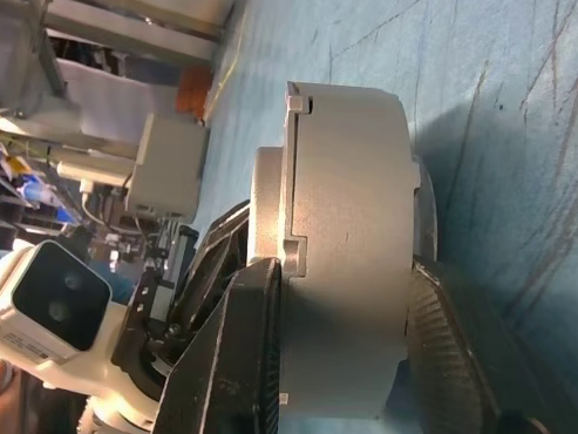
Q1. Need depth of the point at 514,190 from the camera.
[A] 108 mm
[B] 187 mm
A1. [A] 108 mm

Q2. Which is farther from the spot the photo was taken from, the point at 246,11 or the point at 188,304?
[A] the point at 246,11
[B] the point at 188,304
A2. [A] the point at 246,11

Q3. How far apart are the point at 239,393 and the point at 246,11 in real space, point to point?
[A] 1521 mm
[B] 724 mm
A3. [B] 724 mm

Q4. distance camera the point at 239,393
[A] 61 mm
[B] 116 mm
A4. [A] 61 mm

